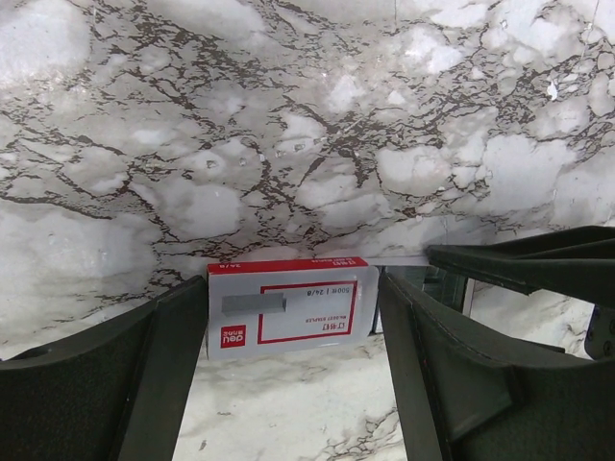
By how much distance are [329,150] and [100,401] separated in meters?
0.114

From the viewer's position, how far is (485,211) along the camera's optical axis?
0.193m

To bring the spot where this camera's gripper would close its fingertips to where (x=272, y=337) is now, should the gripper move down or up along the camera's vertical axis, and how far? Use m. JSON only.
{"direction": "down", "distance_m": 0.024}

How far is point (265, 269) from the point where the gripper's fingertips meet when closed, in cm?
1.2

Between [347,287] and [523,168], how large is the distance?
0.114 meters

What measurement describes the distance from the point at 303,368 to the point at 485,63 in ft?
0.537

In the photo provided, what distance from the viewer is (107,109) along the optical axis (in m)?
0.120

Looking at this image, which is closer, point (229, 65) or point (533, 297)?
point (229, 65)

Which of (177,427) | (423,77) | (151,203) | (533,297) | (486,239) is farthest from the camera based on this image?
(533,297)

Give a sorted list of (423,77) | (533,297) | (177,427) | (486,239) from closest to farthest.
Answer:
1. (177,427)
2. (423,77)
3. (486,239)
4. (533,297)

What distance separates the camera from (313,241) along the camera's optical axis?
0.163 metres

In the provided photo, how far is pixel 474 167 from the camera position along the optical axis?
181 millimetres

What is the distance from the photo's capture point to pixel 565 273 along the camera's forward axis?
133mm

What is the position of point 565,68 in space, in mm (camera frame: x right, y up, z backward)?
(123, 81, -180)

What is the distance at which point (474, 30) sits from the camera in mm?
156

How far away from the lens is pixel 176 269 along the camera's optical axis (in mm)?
146

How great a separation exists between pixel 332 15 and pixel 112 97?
0.263ft

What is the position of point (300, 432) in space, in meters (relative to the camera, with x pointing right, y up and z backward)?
(-0.006, -0.106, -0.200)

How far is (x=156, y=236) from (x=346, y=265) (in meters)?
0.077

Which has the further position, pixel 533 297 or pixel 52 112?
pixel 533 297

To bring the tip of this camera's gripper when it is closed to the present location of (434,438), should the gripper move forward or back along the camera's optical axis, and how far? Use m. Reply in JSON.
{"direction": "back", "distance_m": 0.062}

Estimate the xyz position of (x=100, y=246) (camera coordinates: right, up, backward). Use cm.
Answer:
(-7.5, -0.4, -13.3)

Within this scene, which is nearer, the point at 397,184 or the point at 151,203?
the point at 151,203

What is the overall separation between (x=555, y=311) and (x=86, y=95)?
0.927 ft

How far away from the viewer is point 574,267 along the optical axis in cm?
13.0

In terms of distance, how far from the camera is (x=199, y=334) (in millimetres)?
136

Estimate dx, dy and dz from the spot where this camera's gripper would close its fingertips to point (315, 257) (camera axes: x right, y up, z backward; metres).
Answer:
(0.009, 0.009, -0.017)
